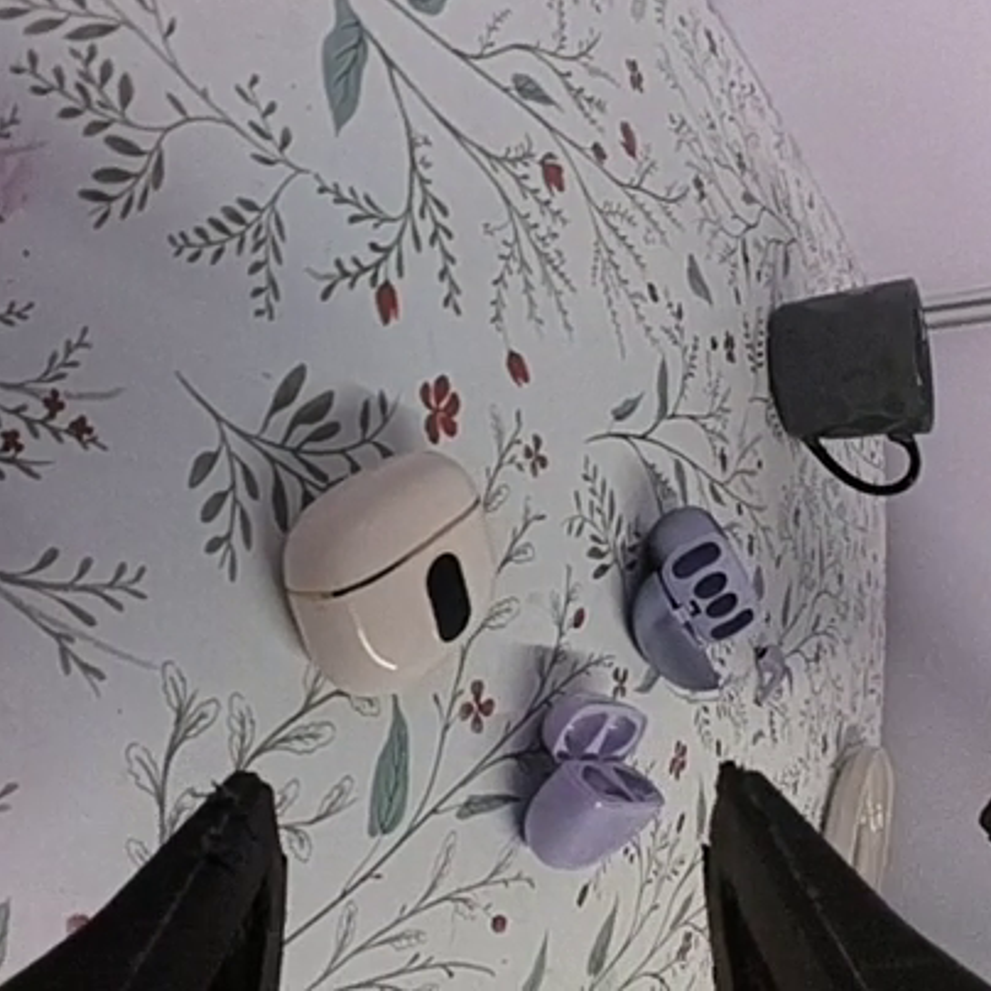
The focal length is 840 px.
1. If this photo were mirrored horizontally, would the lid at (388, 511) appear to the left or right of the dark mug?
Right.
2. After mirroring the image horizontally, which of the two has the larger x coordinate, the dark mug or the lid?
The lid.
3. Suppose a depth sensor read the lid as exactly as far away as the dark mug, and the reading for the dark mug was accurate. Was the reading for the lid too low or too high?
Too high.
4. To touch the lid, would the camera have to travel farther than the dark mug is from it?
No.
